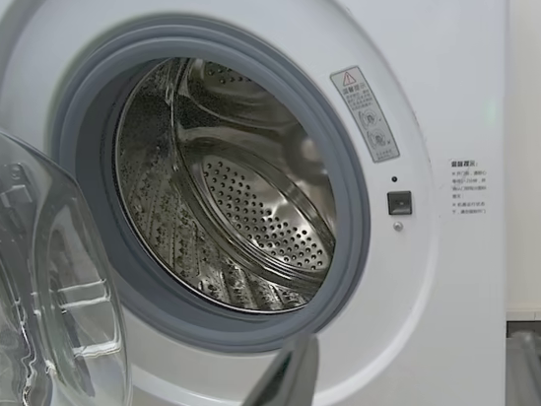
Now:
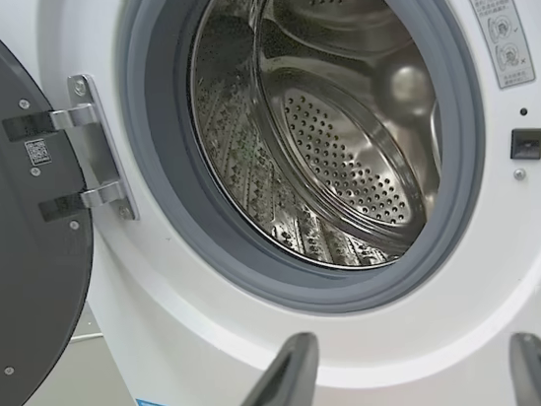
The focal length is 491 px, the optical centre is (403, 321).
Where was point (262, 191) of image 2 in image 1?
[187, 249]
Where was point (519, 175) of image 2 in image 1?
[398, 227]
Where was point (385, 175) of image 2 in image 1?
[302, 227]
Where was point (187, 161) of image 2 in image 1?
[115, 228]
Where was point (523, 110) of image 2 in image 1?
[394, 178]
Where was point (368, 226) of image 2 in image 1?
[289, 273]
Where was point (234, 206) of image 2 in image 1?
[160, 264]
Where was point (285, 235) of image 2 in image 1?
[211, 287]
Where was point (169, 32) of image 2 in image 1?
[94, 121]
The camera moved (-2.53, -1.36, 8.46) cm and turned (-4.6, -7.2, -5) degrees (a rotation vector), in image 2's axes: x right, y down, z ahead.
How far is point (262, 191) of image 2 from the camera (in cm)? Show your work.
Match in image 1: (187, 249)
Lens distortion: small
Corrected for the turn = (187, 249) rotated by (4.6, 7.2, 5) degrees = (263, 197)
Parallax in y = 197 − 191 = 6 px, too small to triangulate
Depth ≈ 62.0 cm
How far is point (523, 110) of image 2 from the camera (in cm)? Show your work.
Match in image 1: (394, 178)
Lens distortion: small
Corrected for the turn = (394, 178) rotated by (4.6, 7.2, 5) degrees = (471, 135)
Parallax in x = 471 − 523 = -52 px
Pixels from centre = 471 − 403 = 68 px
Depth = (focal length × move right − pixels from centre × move ahead) / parallax = (491 × (-2.53) − 68 × 8.46) / (-52) = (-1242.23 − 575.28) / (-52) = -1817.51 / (-52) = 35.0 cm
